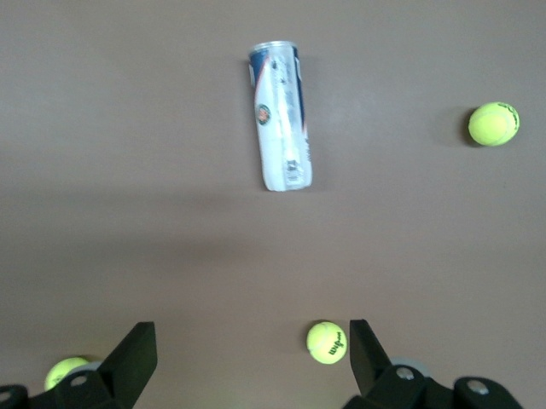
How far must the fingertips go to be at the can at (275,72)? Something like 15.3 inches.
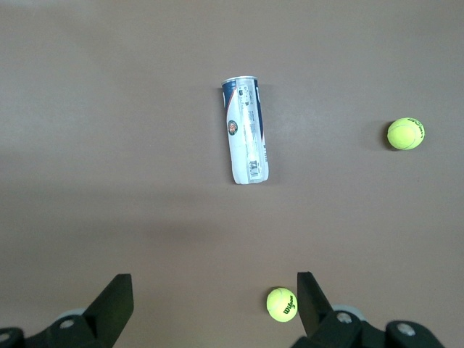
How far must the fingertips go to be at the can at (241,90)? Something like 17.3 inches.
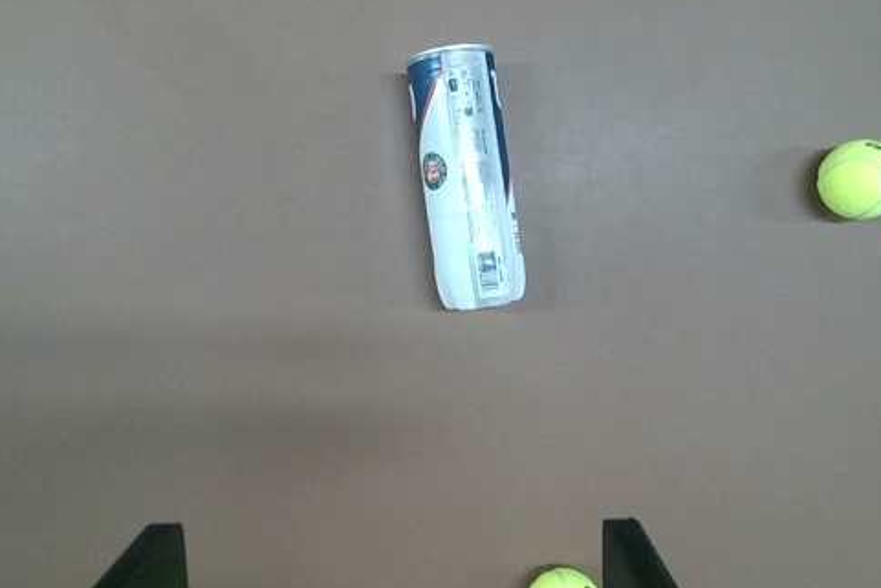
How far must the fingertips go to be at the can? Something like 16.8 inches.
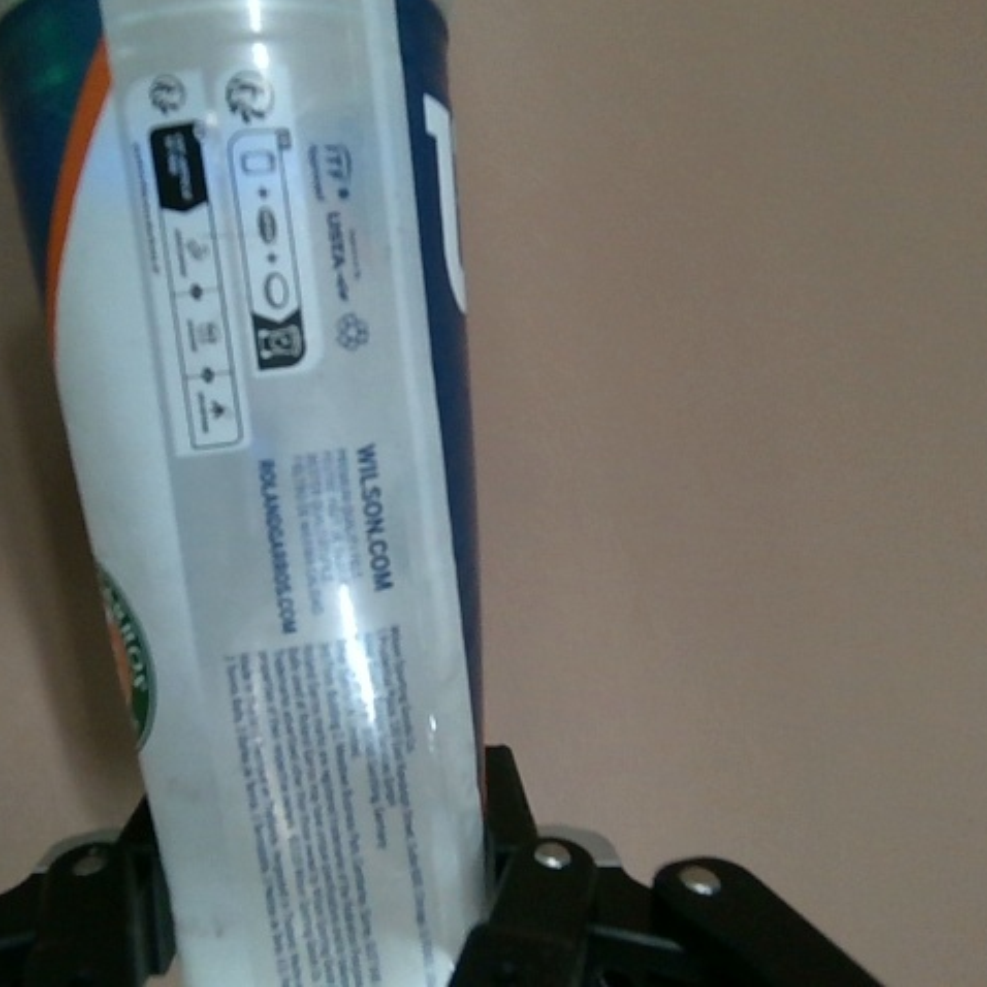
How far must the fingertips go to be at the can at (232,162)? Something like 4.8 inches.
